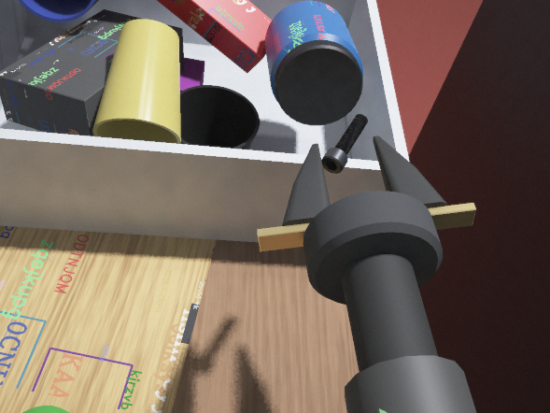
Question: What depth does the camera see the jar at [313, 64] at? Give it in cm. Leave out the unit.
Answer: 54.3

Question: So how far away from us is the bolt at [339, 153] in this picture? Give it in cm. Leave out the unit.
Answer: 41.6

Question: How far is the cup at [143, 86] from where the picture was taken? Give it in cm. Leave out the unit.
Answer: 52.8

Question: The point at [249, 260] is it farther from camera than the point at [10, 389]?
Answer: yep

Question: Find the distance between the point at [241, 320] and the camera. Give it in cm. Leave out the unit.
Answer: 56.9

